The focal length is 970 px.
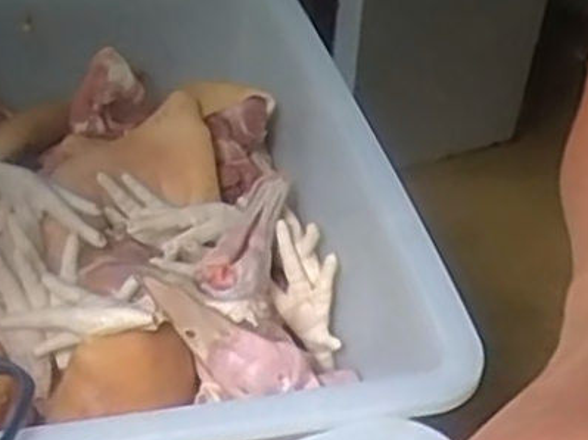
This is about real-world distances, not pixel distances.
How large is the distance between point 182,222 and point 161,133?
0.284 ft

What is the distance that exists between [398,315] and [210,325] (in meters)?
0.140

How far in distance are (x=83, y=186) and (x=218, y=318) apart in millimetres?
164

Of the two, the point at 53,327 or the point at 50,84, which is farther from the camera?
the point at 50,84

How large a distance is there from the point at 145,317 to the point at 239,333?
6.3 centimetres

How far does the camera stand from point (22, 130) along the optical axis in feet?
2.504

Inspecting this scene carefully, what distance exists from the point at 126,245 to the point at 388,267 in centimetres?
18.9

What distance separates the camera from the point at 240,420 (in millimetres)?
506

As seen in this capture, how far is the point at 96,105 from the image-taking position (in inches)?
32.29

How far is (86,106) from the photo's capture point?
81.6cm

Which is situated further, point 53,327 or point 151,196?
point 151,196

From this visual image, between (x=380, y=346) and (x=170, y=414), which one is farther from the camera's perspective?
(x=380, y=346)

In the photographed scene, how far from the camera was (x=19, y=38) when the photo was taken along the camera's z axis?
0.861m

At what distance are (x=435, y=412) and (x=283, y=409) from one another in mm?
80

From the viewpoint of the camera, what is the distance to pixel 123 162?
0.737m

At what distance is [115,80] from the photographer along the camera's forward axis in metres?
0.834

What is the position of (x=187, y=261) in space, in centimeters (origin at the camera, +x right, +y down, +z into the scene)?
(-7.8, 3.0, 70.5)

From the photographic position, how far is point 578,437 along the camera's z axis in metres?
0.147

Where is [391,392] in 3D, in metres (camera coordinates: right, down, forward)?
(0.050, 0.091, 0.527)

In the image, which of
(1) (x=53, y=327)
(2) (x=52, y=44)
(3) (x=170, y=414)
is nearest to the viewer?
(3) (x=170, y=414)

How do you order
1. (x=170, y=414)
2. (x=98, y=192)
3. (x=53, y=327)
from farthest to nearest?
(x=98, y=192) > (x=53, y=327) > (x=170, y=414)

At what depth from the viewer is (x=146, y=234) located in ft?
2.300

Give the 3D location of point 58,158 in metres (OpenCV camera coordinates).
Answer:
(-0.188, -0.049, 0.757)
